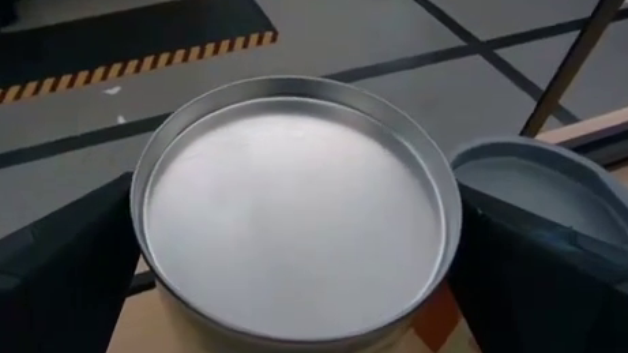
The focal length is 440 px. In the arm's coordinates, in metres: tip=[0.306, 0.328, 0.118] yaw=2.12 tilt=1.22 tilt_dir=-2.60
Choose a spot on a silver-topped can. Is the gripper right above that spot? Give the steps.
Silver-topped can: at (294, 201)
Spot straight below the gripper: (294, 200)
Gap right in the picture: about -0.001 m
Gap up in the picture: about -0.010 m
Picture right, in the arm's axes = (cos(yaw), sin(yaw)) = (cos(2.12), sin(2.12)) = (-0.522, 0.853)
Picture up, in the arm's axes = (-sin(yaw), cos(yaw)) = (-0.853, -0.522)
Move = gap right * picture right + gap up * picture up = -0.001 * (-0.522, 0.853) + (-0.010) * (-0.853, -0.522) = (0.009, 0.004) m
Target = tip + move = (0.306, 0.328) + (0.009, 0.004) = (0.315, 0.332) m
Distance to move = sqrt(0.009^2 + 0.004^2) = 0.010 m
Lined up (within 0.02 m)? 0.010 < 0.02, so yes
